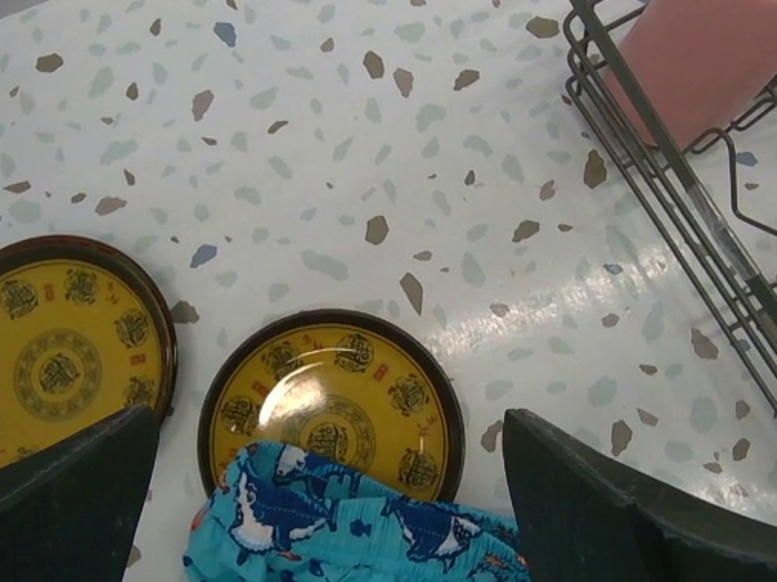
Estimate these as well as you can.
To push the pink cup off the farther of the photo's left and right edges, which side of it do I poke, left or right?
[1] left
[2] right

2

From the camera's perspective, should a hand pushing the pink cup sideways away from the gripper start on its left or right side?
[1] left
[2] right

1

